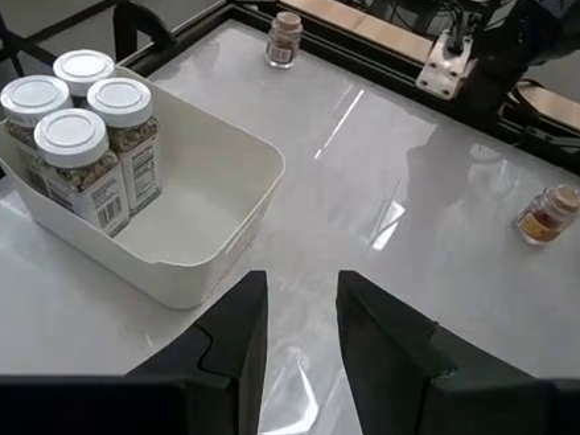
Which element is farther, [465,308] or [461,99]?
[461,99]

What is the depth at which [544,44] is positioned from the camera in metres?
0.46

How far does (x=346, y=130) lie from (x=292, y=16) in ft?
0.54

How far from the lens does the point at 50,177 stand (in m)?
0.28

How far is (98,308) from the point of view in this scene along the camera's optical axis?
1.027 ft

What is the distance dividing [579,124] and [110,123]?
1.993 feet

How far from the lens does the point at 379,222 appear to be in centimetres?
42.3

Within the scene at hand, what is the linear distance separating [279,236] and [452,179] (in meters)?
0.22

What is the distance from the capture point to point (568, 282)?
0.42 meters

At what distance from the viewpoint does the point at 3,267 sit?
31.7cm

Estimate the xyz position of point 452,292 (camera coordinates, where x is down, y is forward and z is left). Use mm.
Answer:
(67, 389, -144)

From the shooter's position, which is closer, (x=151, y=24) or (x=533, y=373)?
(x=533, y=373)

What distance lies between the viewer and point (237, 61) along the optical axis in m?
0.55

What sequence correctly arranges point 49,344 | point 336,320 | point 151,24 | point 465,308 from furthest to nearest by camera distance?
point 151,24
point 465,308
point 336,320
point 49,344

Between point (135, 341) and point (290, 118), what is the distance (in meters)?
0.30

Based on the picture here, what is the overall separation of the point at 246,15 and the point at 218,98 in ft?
0.61

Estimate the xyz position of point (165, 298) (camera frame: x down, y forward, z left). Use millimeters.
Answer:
(60, 312, 92)

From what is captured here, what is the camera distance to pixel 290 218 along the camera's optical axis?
404 millimetres

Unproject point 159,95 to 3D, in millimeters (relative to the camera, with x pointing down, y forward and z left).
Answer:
(-104, 360, 112)

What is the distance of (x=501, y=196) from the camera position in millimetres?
484

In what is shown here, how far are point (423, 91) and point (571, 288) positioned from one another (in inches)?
11.22

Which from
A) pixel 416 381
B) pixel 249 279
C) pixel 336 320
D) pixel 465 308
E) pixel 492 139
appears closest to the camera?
pixel 416 381

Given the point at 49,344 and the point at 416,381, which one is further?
the point at 49,344
